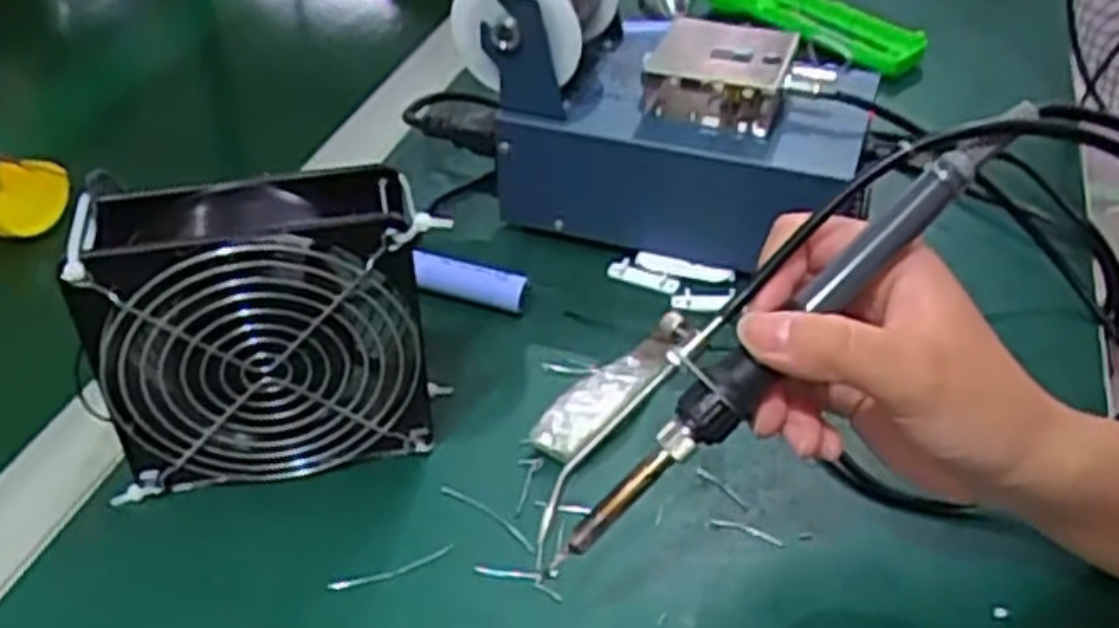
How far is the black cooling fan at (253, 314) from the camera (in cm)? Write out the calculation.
Edges: (69, 228), (450, 226)
Real size ≈ 15.2 cm
Apparent size = √((450 - 69)² + (228 - 226)²) = 381 px
Focal length ≈ 1030 px
Distance = focal length · real size / apparent size = 1030 · 15.2 / 381 = 41.1 cm
